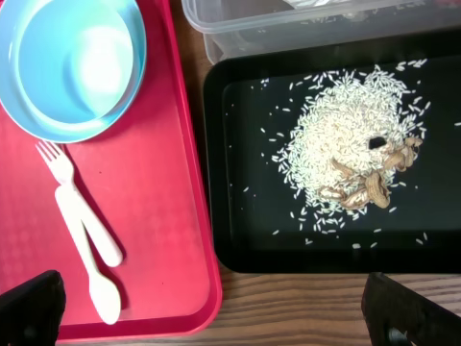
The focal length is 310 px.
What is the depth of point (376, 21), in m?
0.21
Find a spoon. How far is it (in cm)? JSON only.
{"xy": [104, 289], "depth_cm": 33.4}
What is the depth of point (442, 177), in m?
0.27
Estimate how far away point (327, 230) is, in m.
0.29
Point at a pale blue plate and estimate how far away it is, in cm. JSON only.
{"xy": [67, 43], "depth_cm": 33.2}
